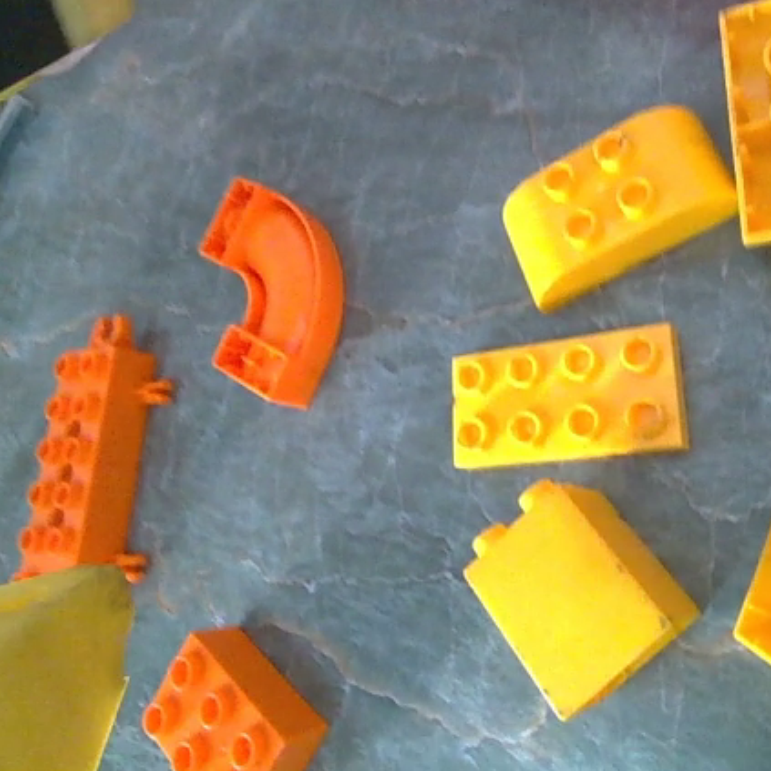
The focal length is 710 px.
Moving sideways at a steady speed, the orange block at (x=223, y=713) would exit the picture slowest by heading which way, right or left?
right

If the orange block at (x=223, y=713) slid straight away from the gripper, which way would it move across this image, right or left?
left

